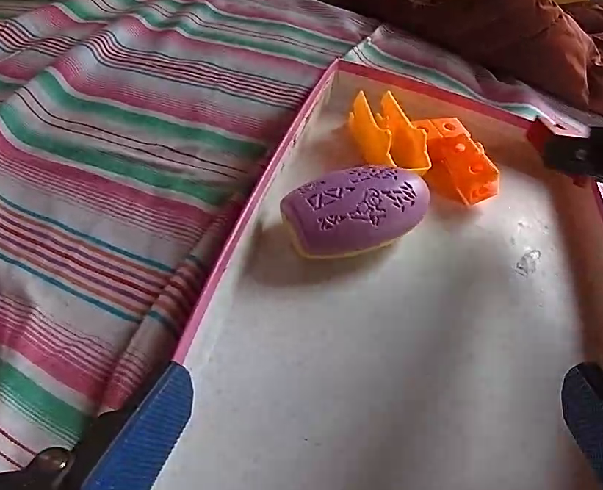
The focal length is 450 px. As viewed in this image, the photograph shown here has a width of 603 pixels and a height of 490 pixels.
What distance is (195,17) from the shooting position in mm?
382

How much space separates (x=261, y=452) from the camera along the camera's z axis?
15.0 centimetres

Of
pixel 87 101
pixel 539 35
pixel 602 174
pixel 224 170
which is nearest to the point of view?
pixel 602 174

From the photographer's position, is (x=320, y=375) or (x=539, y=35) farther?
(x=539, y=35)

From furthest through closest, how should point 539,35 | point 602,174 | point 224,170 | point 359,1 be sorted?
1. point 359,1
2. point 539,35
3. point 224,170
4. point 602,174

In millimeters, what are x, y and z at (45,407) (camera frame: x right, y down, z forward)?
(-102, 62, 148)

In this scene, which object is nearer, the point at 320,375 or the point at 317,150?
the point at 320,375

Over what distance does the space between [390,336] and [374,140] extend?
115 mm

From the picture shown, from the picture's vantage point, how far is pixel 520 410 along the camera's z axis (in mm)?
170

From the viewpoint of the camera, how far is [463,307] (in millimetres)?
204

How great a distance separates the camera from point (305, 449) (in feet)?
0.501

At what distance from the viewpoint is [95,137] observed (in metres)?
0.260

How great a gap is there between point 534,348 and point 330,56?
0.943 ft

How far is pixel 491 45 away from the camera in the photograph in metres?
0.386

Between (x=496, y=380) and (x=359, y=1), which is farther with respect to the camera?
(x=359, y=1)

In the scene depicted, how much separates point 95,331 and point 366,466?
0.398ft

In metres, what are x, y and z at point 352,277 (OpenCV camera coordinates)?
(0.024, 0.015, 0.208)

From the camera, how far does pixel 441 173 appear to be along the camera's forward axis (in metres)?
0.265

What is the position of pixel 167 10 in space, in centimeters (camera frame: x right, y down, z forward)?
(-14.1, -22.7, 39.1)

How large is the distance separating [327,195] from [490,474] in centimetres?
13.9

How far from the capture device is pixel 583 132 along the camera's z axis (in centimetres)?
36.5

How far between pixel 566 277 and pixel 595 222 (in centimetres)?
4.3

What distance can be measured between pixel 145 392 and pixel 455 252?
0.178m
